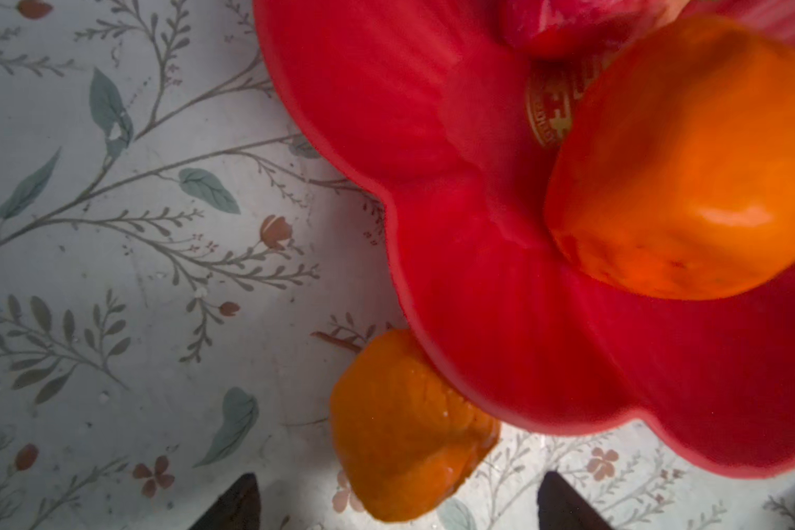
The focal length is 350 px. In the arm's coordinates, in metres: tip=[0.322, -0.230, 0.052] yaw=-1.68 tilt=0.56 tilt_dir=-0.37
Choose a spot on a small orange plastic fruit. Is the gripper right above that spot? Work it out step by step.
Small orange plastic fruit: pixel (406, 429)
Going straight down, the gripper lands at: (395, 494)
Error right in the image: about 0.002 m
Error up in the image: about 0.017 m
Image right, in the arm's axes = (cos(yaw), sin(yaw)) = (cos(-1.68), sin(-1.68)) = (-0.109, -0.994)
Image up, in the arm's axes = (-sin(yaw), cos(yaw)) = (0.994, -0.109)
Move = error right * image right + error up * image up = 0.002 * (-0.109, -0.994) + 0.017 * (0.994, -0.109) = (0.017, -0.004) m
New position = tip + move = (0.322, -0.230) + (0.017, -0.004) = (0.339, -0.234) m
Distance to move = sqrt(0.017^2 + (-0.004)^2) = 0.017 m
Lined up (within 0.02 m)? 0.017 < 0.02, so yes
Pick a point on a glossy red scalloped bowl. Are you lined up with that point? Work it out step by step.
Glossy red scalloped bowl: pixel (438, 315)
Going straight down, the gripper lands at: (395, 494)
Error right in the image: about 0.011 m
Error up in the image: about 0.044 m
Image right, in the arm's axes = (cos(yaw), sin(yaw)) = (cos(-1.68), sin(-1.68)) = (-0.109, -0.994)
Image up, in the arm's axes = (-sin(yaw), cos(yaw)) = (0.994, -0.109)
Move = error right * image right + error up * image up = 0.011 * (-0.109, -0.994) + 0.044 * (0.994, -0.109) = (0.043, -0.016) m
New position = tip + move = (0.322, -0.230) + (0.043, -0.016) = (0.365, -0.246) m
Distance to move = sqrt(0.043^2 + (-0.016)^2) = 0.046 m
Lined up (within 0.02 m)? 0.046 >= 0.02, so no
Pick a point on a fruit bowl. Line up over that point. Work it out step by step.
Fruit bowl: pixel (374, 85)
Going straight down, the gripper lands at: (395, 494)
Error right in the image: about -0.003 m
Error up in the image: about 0.113 m
Image right, in the arm's axes = (cos(yaw), sin(yaw)) = (cos(-1.68), sin(-1.68)) = (-0.109, -0.994)
Image up, in the arm's axes = (-sin(yaw), cos(yaw)) = (0.994, -0.109)
Move = error right * image right + error up * image up = -0.003 * (-0.109, -0.994) + 0.113 * (0.994, -0.109) = (0.113, -0.009) m
New position = tip + move = (0.322, -0.230) + (0.113, -0.009) = (0.435, -0.239) m
Distance to move = sqrt(0.113^2 + (-0.009)^2) = 0.113 m
Lined up to begin with (within 0.02 m)? 0.113 >= 0.02, so no
